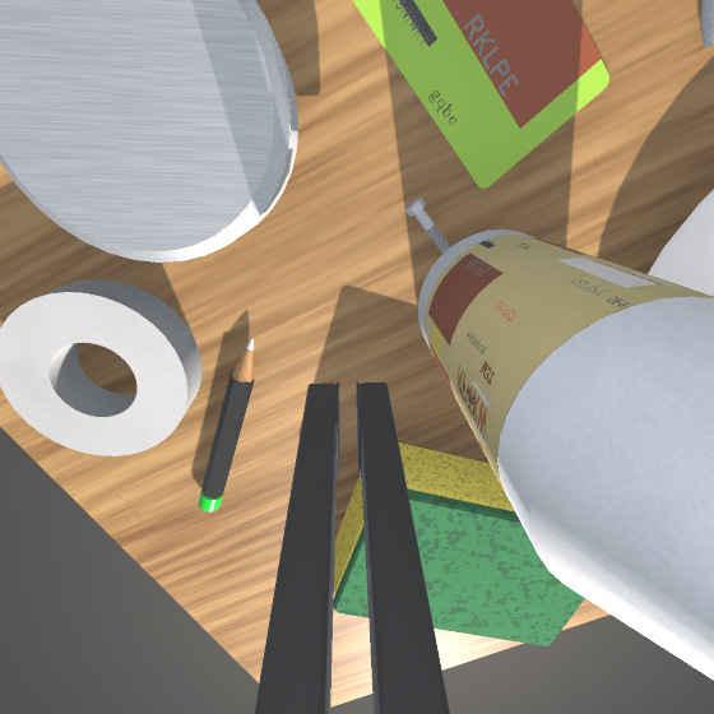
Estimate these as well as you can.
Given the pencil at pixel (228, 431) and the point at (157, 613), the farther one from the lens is the point at (157, 613).
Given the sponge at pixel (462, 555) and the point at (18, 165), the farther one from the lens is the sponge at pixel (462, 555).
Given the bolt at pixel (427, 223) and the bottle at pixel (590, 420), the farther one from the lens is the bolt.
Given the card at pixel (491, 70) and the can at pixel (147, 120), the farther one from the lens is the card.
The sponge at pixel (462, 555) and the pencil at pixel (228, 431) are 11.4 centimetres apart.
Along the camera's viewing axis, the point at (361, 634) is 25.8 centimetres out.
